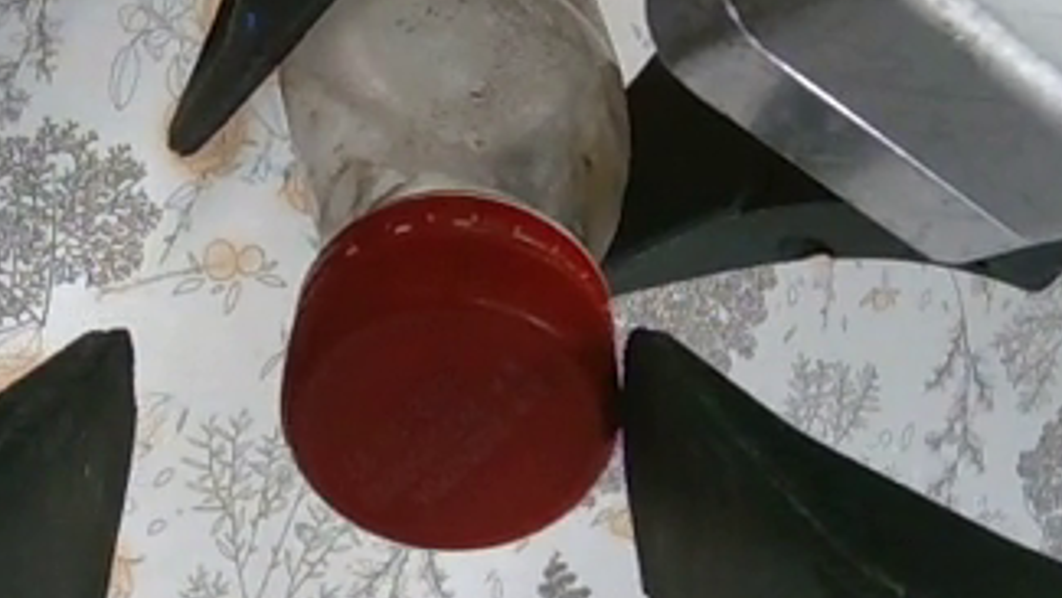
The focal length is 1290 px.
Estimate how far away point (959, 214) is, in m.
0.108
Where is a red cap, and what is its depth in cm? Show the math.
Pixel: (455, 344)
Edge pixels: (449, 194), (449, 547)
Size in the image = 547 − 194 = 353 px
True size ≈ 4.2 cm
Depth = focal length × true size ÷ size in the image = 1290 × 4.2 ÷ 353 = 15.3 cm
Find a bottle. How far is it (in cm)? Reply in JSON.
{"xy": [455, 99], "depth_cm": 18.4}
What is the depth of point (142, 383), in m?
0.406
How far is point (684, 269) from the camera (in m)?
0.223
